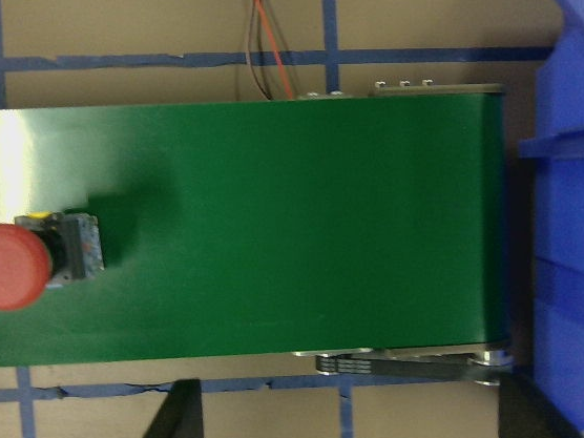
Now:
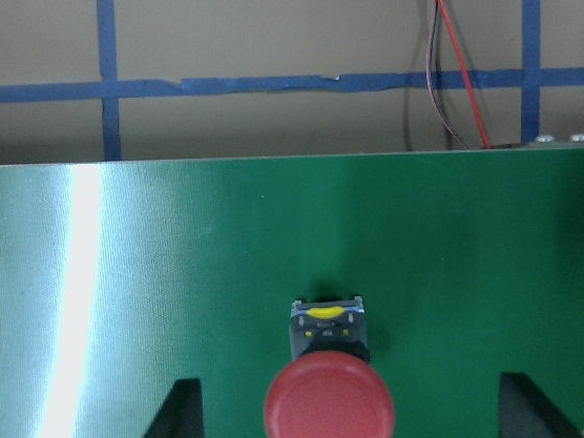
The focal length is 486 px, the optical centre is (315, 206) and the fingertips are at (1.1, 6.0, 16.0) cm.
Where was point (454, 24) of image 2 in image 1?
[270, 16]
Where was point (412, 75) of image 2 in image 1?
[240, 54]
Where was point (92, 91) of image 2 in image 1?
out of view
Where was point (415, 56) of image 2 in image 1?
[242, 40]
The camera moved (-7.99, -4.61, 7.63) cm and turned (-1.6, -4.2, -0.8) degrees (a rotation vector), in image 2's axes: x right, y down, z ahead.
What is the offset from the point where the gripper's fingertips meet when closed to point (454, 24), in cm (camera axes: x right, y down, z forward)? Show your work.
In image 1: (270, 16)
Lens distortion: small
With the camera's turn undone = (270, 16) rotated by (1.6, 4.2, 0.8) degrees = (308, 1)
Shift in x = 308 − 454 = -146 px
Pixels from centre = 308 − 315 = -7 px
Depth = (focal length × move right − pixels from centre × move ahead) / shift = (486 × (-7.99) − (-7) × 7.63) / (-146) = (-3883.14 − (-53.41)) / (-146) = -3829.73 / (-146) = 26.2 cm
Right of the camera = (x − centre x) × depth / focal length = (454 − 315) × 26.2 / 486 = 7.5 cm
Down from the camera = (y − centre y) × depth / focal length = (24 − 206) × 26.2 / 486 = -9.8 cm
From the fingertips = (right, down, depth) − fingertips = (7.5, -9.8, 26.2) − (1.1, 6.0, 16.0) = (6.4, -15.8, 10.2) cm
Would the fingertips close on that exact spot? no
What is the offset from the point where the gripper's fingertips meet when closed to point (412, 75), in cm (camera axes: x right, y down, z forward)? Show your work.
In image 1: (240, 54)
Lens distortion: small
With the camera's turn undone = (240, 54) rotated by (1.6, 4.2, 0.8) degrees = (278, 40)
Shift in x = 278 − 412 = -134 px
Pixels from centre = 278 − 315 = -37 px
Depth = (focal length × move right − pixels from centre × move ahead) / shift = (486 × (-7.99) − (-37) × 7.63) / (-134) = (-3883.14 − (-282.31)) / (-134) = -3600.83 / (-134) = 26.9 cm
Right of the camera = (x − centre x) × depth / focal length = (412 − 315) × 26.9 / 486 = 5.4 cm
Down from the camera = (y − centre y) × depth / focal length = (75 − 206) × 26.9 / 486 = -7.3 cm
From the fingertips = (right, down, depth) − fingertips = (5.4, -7.3, 26.9) − (1.1, 6.0, 16.0) = (4.3, -13.3, 10.9) cm
Would the fingertips close on that exact spot? no
